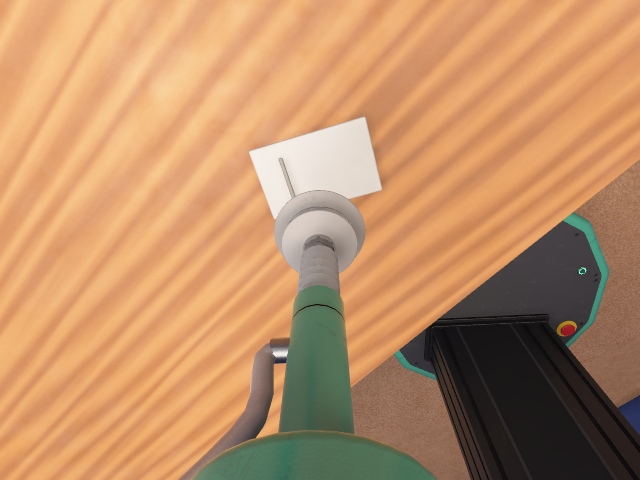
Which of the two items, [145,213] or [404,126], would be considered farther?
[145,213]

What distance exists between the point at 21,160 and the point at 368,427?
1.496m

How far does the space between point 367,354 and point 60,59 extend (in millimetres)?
325

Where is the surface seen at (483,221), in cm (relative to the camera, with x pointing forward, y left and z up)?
(29.8, -12.6, 1.4)

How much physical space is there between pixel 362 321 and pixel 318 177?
5.42 inches

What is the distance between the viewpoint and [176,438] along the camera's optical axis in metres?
0.411

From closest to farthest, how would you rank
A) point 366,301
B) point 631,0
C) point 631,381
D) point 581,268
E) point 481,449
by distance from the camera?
1. point 631,0
2. point 366,301
3. point 481,449
4. point 581,268
5. point 631,381

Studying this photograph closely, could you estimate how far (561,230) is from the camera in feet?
2.758

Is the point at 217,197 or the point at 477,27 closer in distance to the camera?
the point at 477,27

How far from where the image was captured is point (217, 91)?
257mm

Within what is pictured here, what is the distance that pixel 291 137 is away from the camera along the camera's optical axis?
27.0 centimetres

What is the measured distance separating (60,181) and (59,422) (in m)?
0.271

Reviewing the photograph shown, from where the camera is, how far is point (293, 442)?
0.061 m

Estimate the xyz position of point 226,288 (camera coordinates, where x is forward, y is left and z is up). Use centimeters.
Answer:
(32.6, 7.9, -4.1)

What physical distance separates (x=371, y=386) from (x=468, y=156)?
126.5cm

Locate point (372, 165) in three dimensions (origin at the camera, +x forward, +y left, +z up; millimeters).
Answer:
(276, -37, 53)

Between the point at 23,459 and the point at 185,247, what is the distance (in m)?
0.344

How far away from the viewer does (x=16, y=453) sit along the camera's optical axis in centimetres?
42.3

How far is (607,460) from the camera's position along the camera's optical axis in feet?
2.039

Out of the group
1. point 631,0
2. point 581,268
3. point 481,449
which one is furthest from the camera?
point 581,268

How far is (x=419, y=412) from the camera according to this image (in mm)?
1452

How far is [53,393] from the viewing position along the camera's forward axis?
382mm

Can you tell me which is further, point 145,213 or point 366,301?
point 366,301
